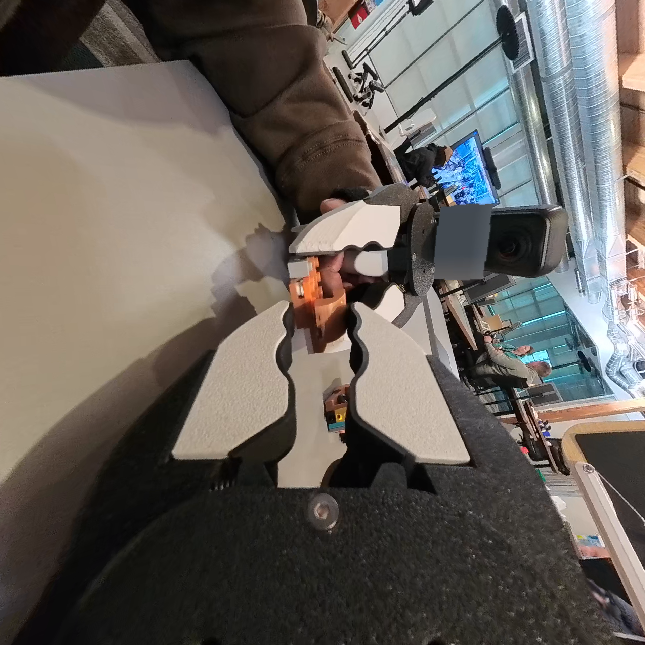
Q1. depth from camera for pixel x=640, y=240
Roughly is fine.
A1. The camera is 4.1m from pixel x=640, y=240.

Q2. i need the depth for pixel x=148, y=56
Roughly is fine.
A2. Pixel x=148, y=56 sits about 1.4m away.

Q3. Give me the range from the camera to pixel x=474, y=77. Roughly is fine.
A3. It's 4.9m away.

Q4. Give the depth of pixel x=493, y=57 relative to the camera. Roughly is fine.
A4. Its depth is about 4.6m.

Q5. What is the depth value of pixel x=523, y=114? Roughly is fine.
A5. 4.8m from the camera.

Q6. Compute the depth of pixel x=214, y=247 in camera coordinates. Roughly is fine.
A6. It's about 0.2m away.

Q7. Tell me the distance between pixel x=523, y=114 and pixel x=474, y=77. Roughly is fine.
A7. That's roughly 1.1m.

